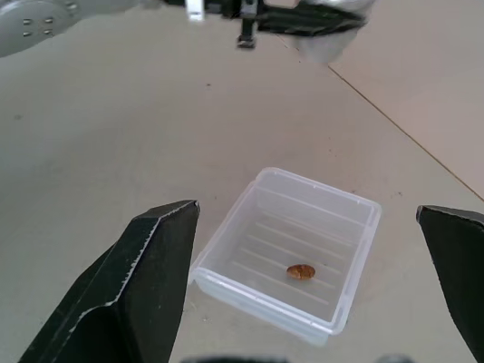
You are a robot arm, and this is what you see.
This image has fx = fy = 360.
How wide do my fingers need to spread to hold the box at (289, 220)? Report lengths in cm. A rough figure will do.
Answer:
10 cm
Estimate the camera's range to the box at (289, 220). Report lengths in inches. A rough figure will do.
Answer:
12 in
